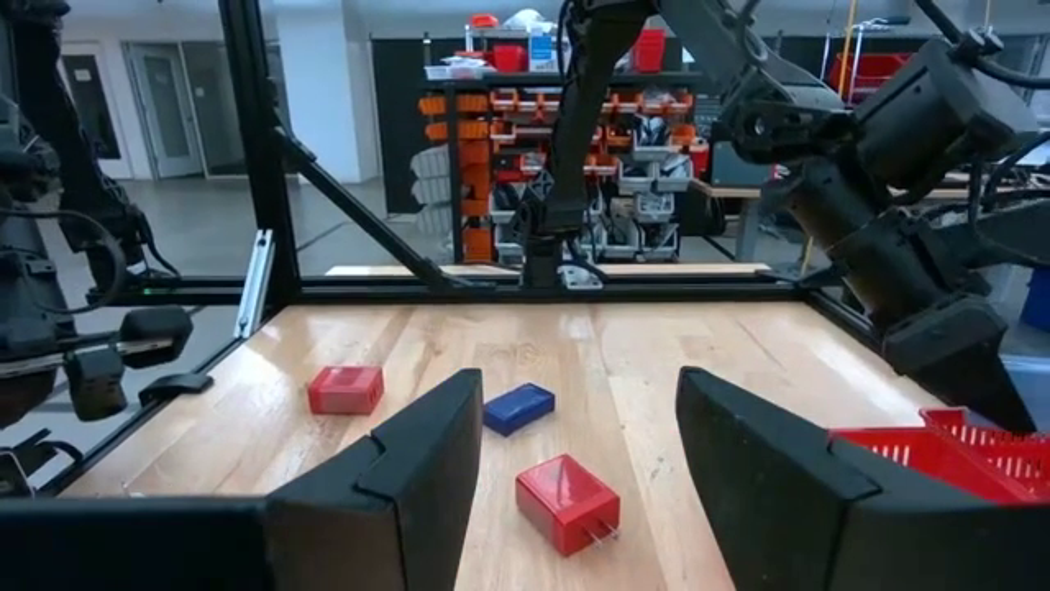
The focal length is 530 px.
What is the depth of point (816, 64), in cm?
434.6
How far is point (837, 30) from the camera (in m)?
4.229
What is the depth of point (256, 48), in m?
0.621
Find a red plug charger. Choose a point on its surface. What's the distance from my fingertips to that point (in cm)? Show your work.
Where the fingertips would meet: pixel (578, 388), depth ≈ 10.9 cm
Red plug charger: pixel (566, 501), depth ≈ 33.0 cm
Forward = object depth − fingertip depth = 33.0 − 10.9 = 22.1 cm
Right of the fingertips ≈ 1.4 cm
Down from the fingertips ≈ 10.8 cm
Total distance = √(forward² + right² + down²) = √(22.1² + 1.4² + 10.8²) = 24.6 cm
